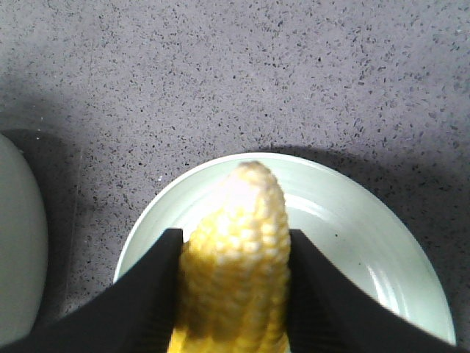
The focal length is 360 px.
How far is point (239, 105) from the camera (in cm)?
25.4
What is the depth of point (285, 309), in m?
0.106
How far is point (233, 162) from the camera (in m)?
0.219
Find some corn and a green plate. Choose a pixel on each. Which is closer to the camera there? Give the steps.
Corn: at (233, 275), depth: about 9.4 cm
Green plate: at (360, 234), depth: about 19.4 cm
Depths: 9.4 < 19.4
Closer to the camera: corn
